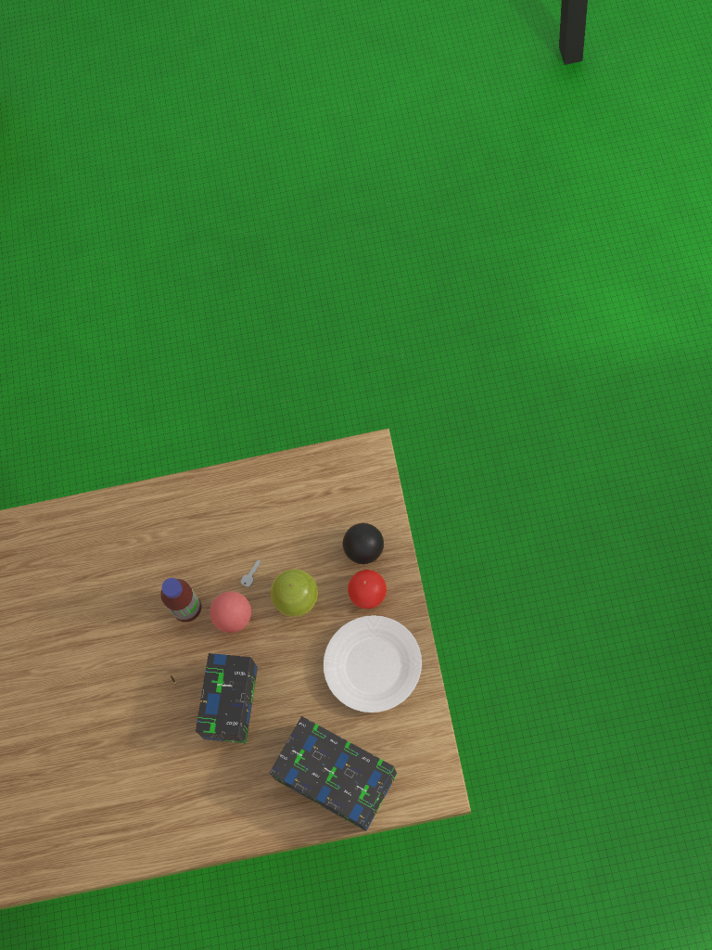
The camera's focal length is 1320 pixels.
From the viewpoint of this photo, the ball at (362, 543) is 2.12 meters away.
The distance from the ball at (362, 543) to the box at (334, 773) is 0.37 meters.
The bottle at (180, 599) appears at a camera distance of 2.09 meters.
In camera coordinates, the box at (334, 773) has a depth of 1.99 meters.
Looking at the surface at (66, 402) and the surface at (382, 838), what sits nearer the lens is the surface at (382, 838).
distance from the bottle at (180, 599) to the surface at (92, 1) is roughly 2.14 meters
